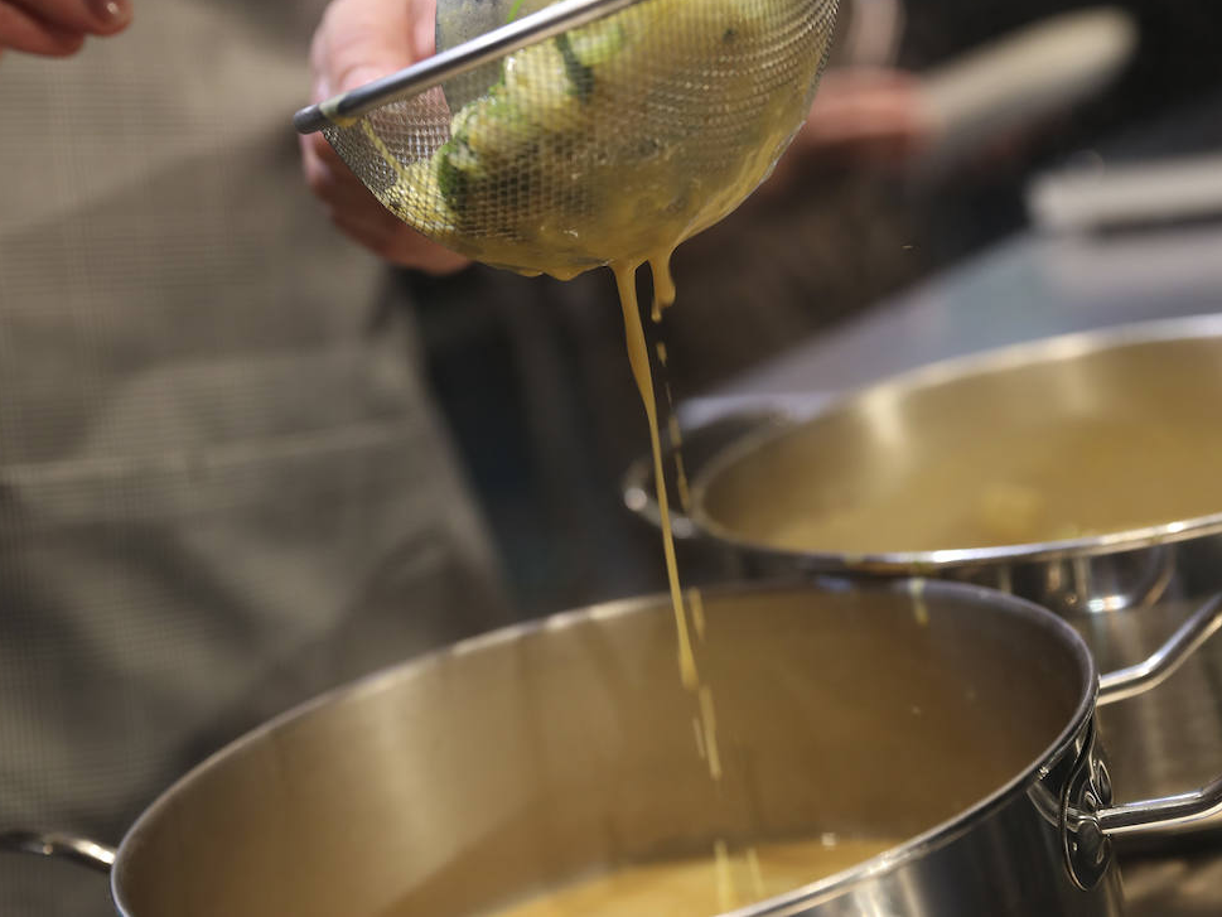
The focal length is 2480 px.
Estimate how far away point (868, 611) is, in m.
0.833
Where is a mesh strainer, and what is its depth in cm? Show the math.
Location: (608, 109)
Endpoints: (378, 197), (836, 10)
Apparent size = √((836 − 378)² + (197 − 10)²) = 495 px
Real size ≈ 15.2 cm
Distance = focal length × real size / apparent size = 2480 × 15.2 / 495 = 76.2 cm
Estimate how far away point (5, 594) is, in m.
1.092
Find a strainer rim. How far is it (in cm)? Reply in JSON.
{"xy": [573, 17], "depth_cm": 70.2}
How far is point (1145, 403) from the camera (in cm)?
106.5
